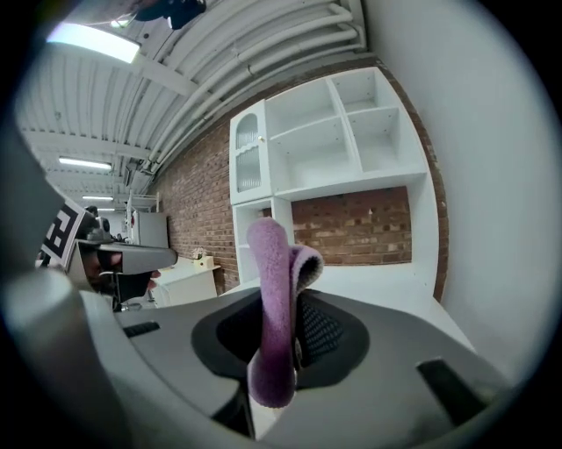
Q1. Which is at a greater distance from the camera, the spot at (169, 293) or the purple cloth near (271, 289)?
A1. spot at (169, 293)

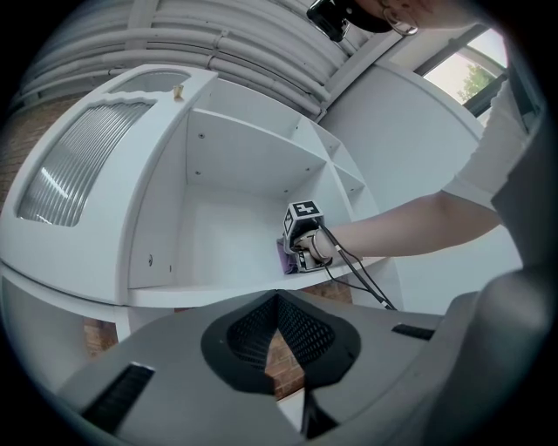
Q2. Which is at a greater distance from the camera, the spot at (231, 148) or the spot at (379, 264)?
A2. spot at (379, 264)

